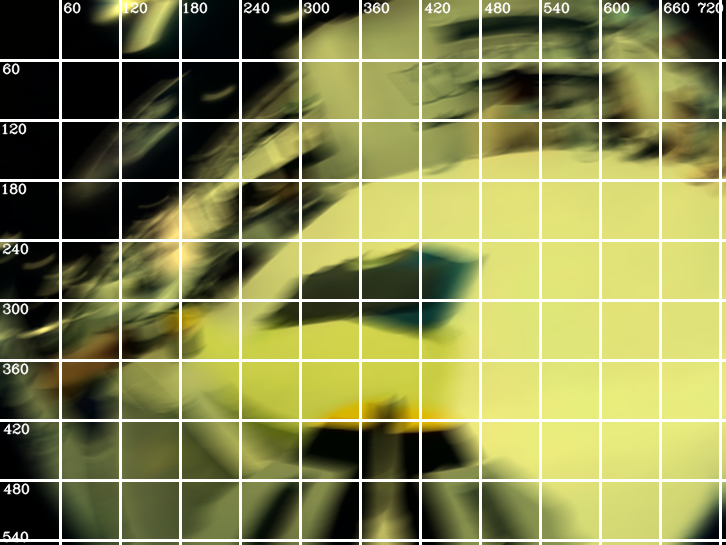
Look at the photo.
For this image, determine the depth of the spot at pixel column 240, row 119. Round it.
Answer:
358 cm.
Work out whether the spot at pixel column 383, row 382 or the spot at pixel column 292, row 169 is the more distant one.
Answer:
The spot at pixel column 292, row 169.
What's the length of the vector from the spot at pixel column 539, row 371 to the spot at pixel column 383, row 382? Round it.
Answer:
15 cm.
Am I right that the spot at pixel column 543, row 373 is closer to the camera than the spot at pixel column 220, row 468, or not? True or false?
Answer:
True.
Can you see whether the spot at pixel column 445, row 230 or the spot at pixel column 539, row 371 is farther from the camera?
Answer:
The spot at pixel column 445, row 230.
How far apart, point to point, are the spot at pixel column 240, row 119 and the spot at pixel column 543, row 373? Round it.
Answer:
510 cm.
